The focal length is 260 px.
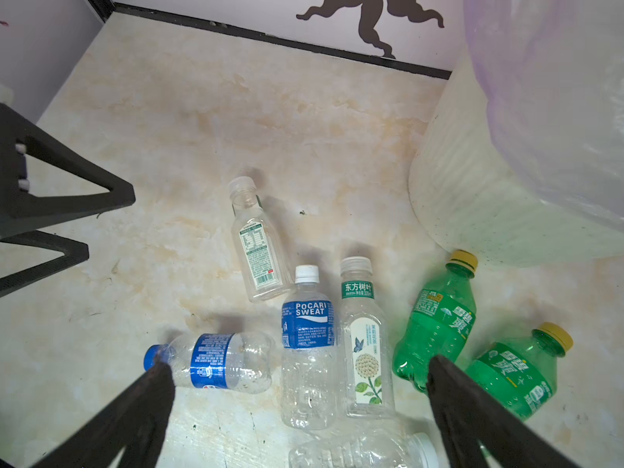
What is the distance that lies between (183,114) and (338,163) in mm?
290

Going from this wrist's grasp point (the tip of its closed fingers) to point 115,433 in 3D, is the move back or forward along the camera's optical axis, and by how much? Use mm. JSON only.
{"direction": "back", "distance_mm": 30}

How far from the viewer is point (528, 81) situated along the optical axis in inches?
5.80

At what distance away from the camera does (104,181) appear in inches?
6.71

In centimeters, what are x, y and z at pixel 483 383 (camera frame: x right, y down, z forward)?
(18.0, 14.7, 29.4)

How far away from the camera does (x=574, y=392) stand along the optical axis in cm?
33.1

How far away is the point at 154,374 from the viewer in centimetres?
8.5

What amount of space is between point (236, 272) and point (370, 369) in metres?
0.211

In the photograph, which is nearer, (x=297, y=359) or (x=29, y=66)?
(x=297, y=359)

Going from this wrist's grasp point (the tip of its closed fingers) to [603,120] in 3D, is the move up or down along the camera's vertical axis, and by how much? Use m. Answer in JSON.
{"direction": "up", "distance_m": 0.096}

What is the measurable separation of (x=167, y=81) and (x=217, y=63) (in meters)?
0.100

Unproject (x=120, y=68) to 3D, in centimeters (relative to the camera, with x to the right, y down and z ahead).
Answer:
(-37.9, -30.7, 48.6)

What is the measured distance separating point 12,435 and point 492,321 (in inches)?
24.96

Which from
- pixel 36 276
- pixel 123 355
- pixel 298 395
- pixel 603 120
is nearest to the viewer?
pixel 603 120

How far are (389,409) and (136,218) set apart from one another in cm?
42.2

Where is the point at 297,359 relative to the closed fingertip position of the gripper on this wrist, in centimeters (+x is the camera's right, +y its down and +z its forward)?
(-1.1, 8.2, 19.8)

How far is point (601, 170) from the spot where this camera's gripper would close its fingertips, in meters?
0.176

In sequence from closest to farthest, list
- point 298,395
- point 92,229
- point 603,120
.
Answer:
1. point 603,120
2. point 298,395
3. point 92,229

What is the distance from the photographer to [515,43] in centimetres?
14.8

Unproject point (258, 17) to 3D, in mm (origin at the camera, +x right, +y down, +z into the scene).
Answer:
(-106, -400, 495)

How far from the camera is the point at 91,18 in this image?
1.769 ft

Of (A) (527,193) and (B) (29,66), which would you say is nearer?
(A) (527,193)

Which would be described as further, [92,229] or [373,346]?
[92,229]

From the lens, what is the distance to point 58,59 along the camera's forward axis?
1.665 feet

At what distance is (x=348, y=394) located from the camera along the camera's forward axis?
0.916 ft

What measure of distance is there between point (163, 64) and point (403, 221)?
52.3 cm

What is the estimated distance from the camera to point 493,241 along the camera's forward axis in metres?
0.285
